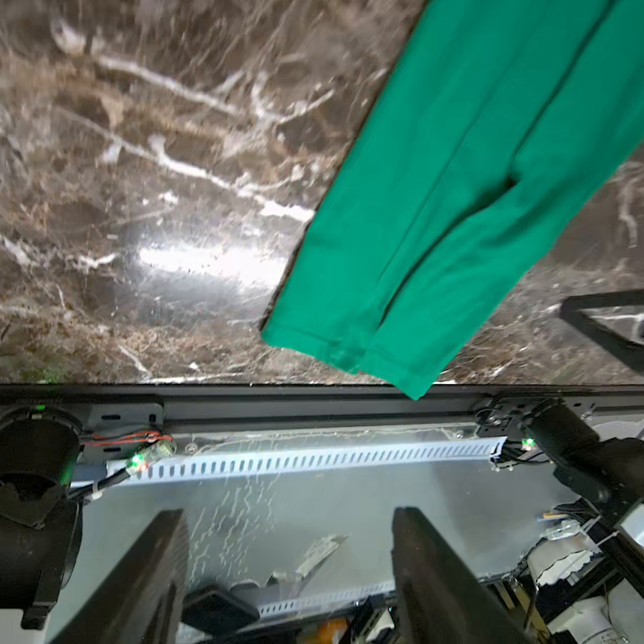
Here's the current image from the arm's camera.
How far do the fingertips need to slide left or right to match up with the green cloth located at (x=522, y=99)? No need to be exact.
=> Probably 18 cm to the right.
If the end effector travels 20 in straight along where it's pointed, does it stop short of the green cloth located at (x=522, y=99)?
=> Nope.
